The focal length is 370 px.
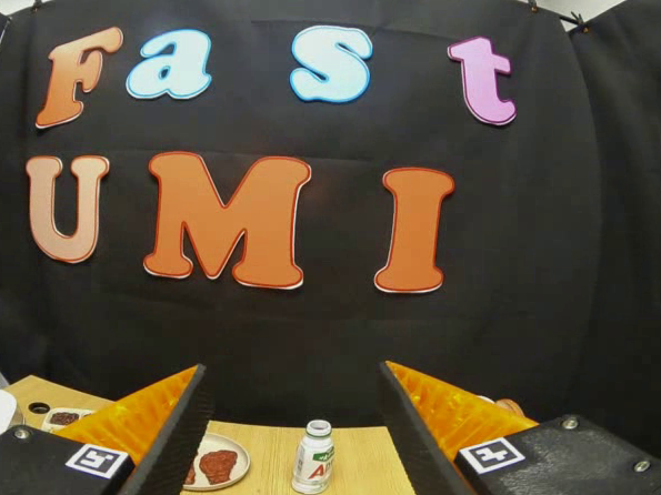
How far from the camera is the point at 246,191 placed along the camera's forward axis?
0.707 metres

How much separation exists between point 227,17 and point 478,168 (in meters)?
0.723

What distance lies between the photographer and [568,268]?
2.573ft

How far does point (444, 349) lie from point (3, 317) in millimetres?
1155

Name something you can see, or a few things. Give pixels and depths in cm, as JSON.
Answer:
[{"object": "small bottle", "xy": [310, 460], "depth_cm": 45.5}]

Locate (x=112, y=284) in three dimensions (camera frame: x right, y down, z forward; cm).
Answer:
(-49.1, 11.0, 70.3)

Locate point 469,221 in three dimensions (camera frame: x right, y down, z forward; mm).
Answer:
(313, -59, 757)

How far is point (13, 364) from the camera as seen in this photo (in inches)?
25.44

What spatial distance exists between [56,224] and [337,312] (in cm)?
70.9

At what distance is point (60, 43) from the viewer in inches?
23.76

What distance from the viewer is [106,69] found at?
2.102ft

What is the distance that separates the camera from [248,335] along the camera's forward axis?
2.426 feet

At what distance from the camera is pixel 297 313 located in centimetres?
74.3

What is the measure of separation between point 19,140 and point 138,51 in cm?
42.7

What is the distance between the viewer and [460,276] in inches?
30.16
